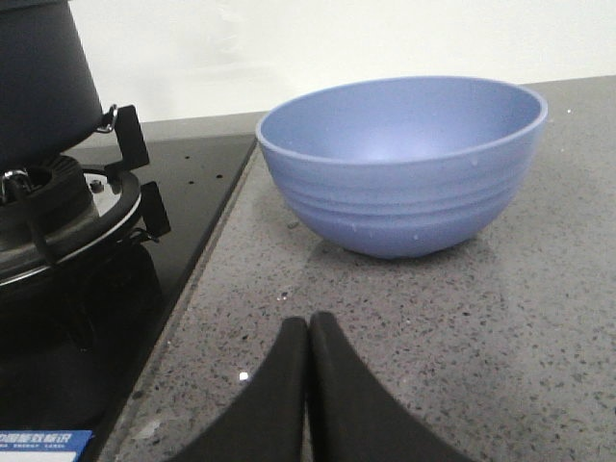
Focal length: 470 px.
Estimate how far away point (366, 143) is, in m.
0.33
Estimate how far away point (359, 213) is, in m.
0.21
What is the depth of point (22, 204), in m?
0.26
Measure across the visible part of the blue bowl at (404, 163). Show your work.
True size ~ 12.2 cm
Opposite edges: (272, 177), (531, 157)
Size in pixels = sqrt((531 - 272)**2 + (177 - 157)**2) = 260 px
